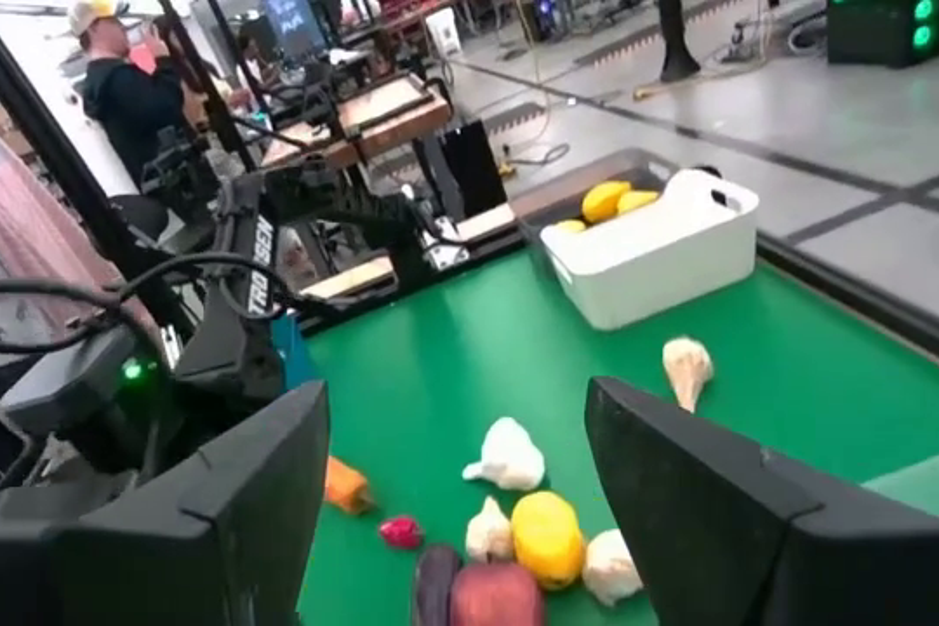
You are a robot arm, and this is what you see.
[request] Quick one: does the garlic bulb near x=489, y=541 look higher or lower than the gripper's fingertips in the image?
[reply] Lower.
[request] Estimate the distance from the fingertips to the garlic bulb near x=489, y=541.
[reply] 13.8 inches.
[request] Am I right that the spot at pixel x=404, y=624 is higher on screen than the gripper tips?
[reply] No.
